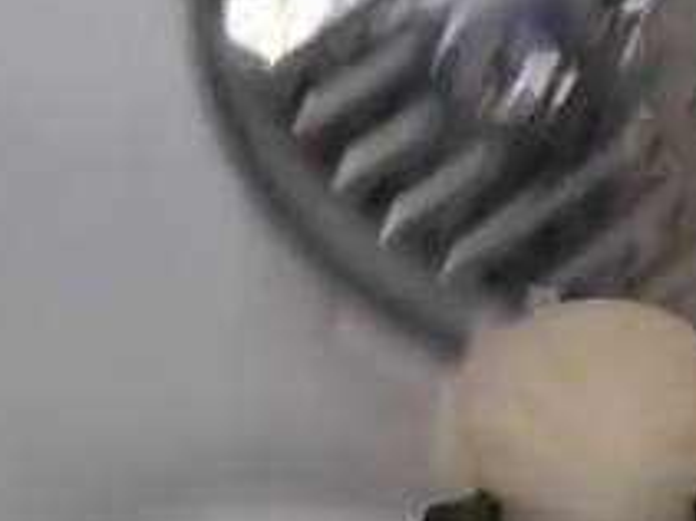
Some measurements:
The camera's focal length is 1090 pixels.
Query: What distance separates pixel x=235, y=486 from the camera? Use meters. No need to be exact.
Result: 0.49 m
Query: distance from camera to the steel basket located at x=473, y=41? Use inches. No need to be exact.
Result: 15 in
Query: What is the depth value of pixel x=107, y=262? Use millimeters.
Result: 513 mm
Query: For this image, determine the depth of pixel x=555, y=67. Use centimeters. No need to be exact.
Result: 39 cm
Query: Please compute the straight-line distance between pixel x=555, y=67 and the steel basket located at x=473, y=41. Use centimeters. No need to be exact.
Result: 3 cm
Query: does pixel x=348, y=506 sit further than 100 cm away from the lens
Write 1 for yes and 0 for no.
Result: 0
